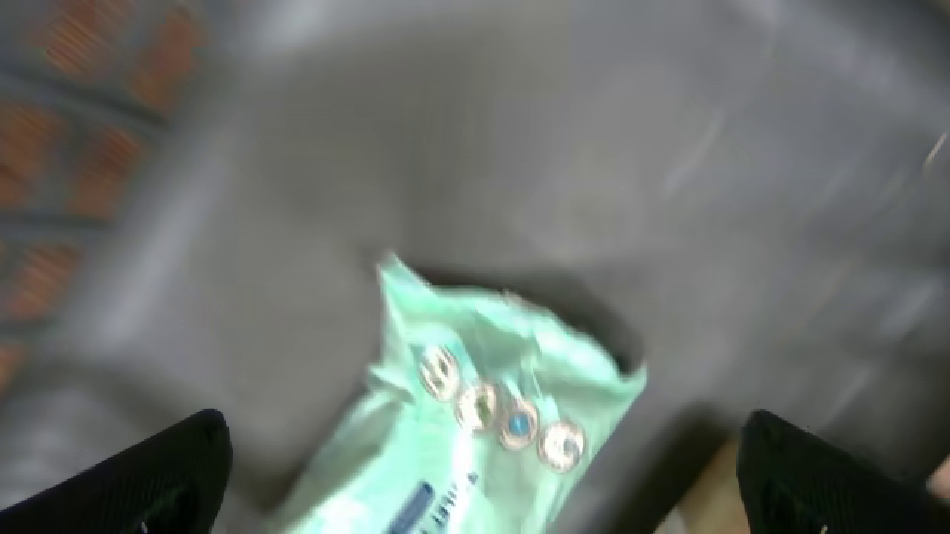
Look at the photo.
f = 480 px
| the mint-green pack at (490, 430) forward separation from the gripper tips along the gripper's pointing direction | 2.9 cm |
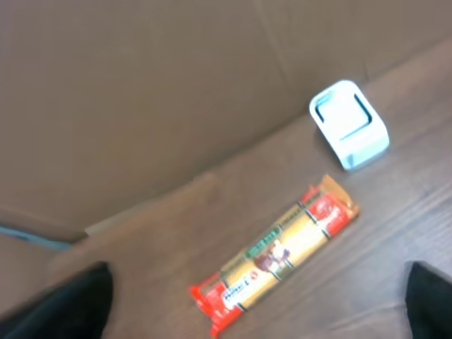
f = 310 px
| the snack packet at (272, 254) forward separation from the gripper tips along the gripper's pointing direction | 33.0 cm |
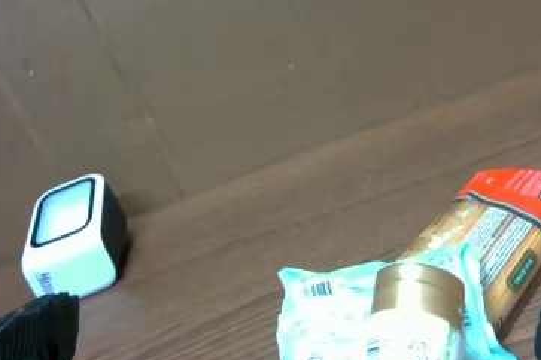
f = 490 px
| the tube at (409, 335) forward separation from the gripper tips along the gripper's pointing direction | 9.3 cm |
